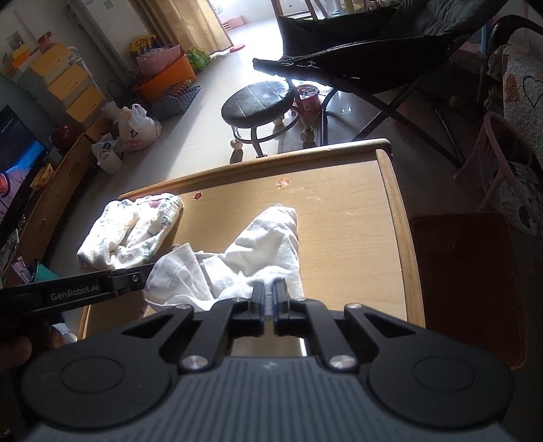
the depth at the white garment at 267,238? I'd estimate 25.1 cm.
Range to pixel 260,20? It's 287.0 cm away.
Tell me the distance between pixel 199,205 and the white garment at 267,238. The distance is about 15.5 cm.
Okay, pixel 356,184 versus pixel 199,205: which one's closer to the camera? Looks like pixel 356,184.
